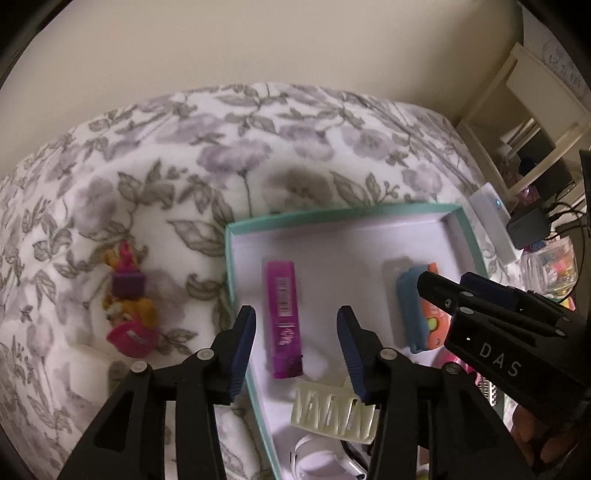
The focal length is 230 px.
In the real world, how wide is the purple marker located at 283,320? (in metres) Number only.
0.02
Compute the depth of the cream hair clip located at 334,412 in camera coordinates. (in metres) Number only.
0.10
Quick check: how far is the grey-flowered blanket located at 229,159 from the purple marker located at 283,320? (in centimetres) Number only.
15
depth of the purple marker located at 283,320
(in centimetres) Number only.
14
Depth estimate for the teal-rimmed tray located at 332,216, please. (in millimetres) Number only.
164
